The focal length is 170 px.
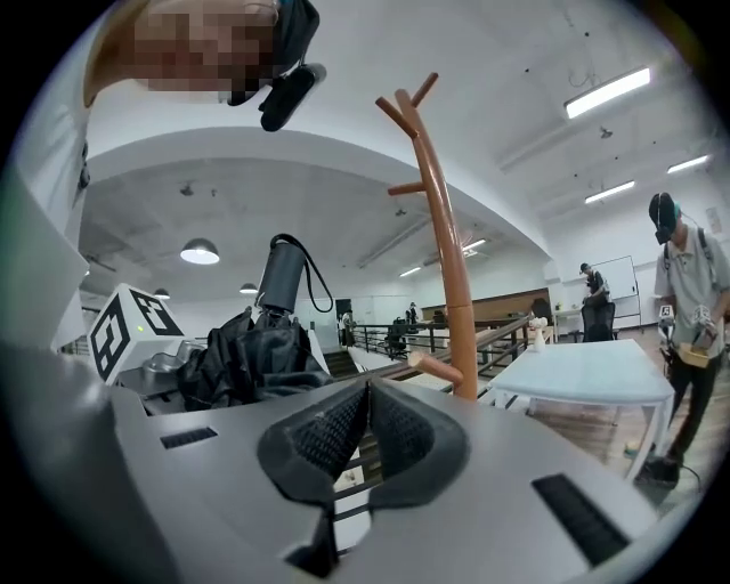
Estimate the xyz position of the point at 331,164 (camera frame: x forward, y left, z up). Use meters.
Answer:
(0.953, 0.241, 0.824)

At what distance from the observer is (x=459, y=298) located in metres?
0.214

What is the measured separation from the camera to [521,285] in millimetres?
4076

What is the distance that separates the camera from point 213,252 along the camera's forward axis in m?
1.847

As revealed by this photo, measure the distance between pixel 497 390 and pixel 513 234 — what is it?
2305 mm

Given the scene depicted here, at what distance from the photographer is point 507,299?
4.493 meters

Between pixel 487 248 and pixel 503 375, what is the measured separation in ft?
17.504

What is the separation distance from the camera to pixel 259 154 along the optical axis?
2.447 feet

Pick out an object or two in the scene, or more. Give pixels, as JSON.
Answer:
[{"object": "umbrella", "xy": [257, 341]}, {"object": "brown coat stand", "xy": [439, 229]}, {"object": "white table", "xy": [582, 372]}]

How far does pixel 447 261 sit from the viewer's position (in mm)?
224

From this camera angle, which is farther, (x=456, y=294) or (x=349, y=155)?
(x=349, y=155)

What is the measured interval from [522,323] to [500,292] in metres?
4.071

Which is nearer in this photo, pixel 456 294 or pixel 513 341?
pixel 456 294

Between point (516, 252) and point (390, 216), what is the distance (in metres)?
3.960

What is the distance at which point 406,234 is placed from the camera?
14.717 ft

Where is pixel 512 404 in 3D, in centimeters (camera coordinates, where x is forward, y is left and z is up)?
(130.3, -151.4, -118.1)

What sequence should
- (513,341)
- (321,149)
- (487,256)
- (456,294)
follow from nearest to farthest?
(456,294)
(321,149)
(513,341)
(487,256)

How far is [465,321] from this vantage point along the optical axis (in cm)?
20.8
